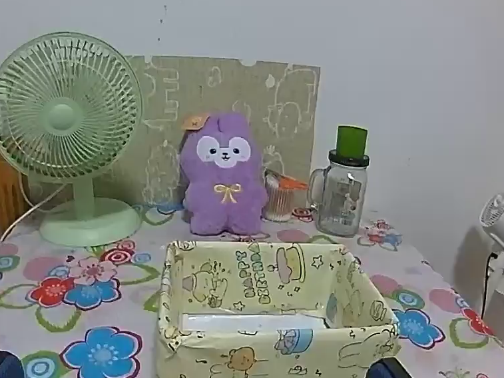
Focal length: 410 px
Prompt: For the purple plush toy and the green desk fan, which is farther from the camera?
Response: The purple plush toy

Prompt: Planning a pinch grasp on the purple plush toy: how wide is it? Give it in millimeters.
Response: 125 millimetres

